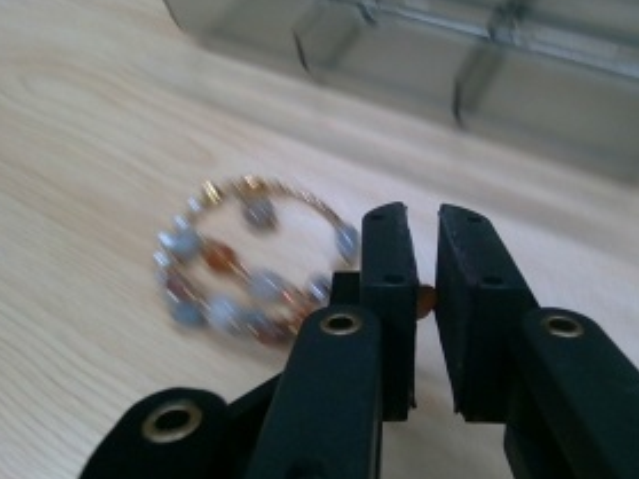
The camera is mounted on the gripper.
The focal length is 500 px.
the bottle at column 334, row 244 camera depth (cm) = no bottle in this image
camera depth of the spot at column 280, row 216 (cm) = 16.1
